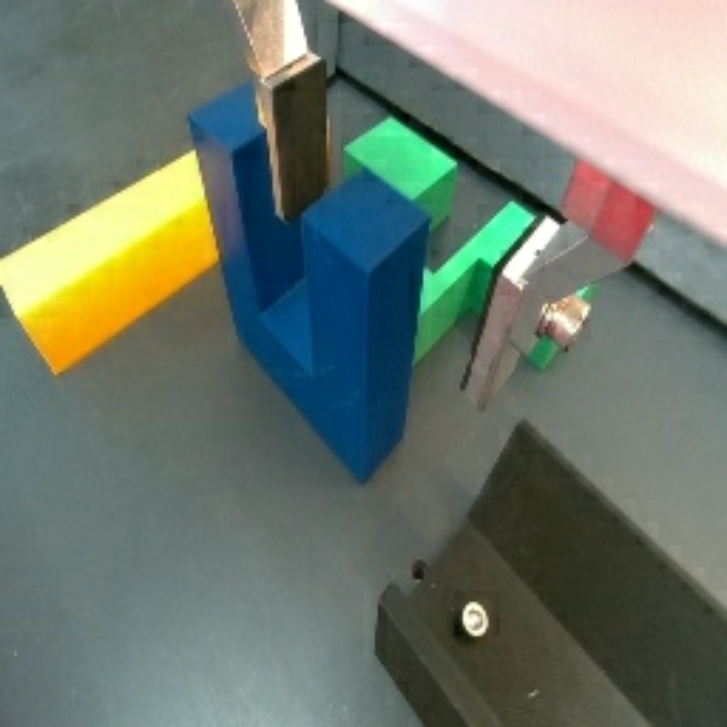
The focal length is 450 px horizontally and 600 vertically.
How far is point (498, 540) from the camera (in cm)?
18.6
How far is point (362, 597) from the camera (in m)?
0.184
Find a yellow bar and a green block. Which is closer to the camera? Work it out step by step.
Yellow bar: pixel (89, 279), depth ≈ 22.8 cm
Green block: pixel (424, 174), depth ≈ 27.7 cm
Compare the depths: 22.8 < 27.7
Answer: yellow bar
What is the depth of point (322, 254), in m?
0.144
